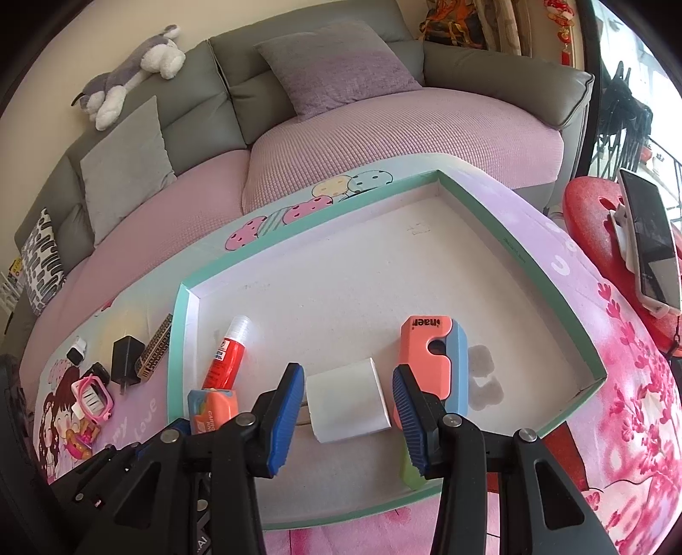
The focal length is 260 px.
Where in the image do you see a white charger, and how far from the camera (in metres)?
[348, 399], 0.137 metres

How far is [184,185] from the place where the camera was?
559 millimetres

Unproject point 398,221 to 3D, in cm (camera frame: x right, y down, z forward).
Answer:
(5.0, -7.5, 23.6)

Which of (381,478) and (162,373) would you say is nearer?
(381,478)

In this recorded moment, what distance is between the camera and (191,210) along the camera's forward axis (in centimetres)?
44.2

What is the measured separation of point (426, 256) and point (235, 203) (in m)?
0.405

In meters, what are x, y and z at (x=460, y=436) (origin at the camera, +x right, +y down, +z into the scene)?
(0.033, 0.039, 0.064)

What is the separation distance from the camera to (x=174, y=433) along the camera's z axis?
65mm

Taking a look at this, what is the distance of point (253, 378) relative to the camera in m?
0.189

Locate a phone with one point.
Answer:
(648,243)

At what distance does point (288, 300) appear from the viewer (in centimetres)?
22.1

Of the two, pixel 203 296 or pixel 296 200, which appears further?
pixel 296 200

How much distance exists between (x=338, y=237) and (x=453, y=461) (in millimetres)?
218

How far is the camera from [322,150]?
41.4 cm

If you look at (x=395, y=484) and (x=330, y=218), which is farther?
(x=330, y=218)

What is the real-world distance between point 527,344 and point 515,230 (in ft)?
0.381

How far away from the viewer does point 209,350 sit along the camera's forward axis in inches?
8.48

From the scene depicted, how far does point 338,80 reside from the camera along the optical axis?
1.787 feet

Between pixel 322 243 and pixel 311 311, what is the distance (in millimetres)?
73
